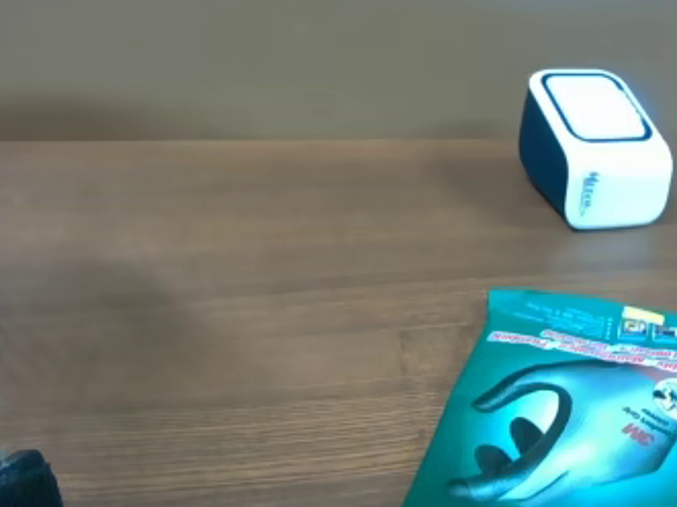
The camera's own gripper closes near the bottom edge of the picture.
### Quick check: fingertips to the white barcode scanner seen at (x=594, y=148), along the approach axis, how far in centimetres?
39.3 cm.

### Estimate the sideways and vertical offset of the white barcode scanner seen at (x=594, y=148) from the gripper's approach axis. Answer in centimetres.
Right 13.6 cm, then down 7.2 cm.

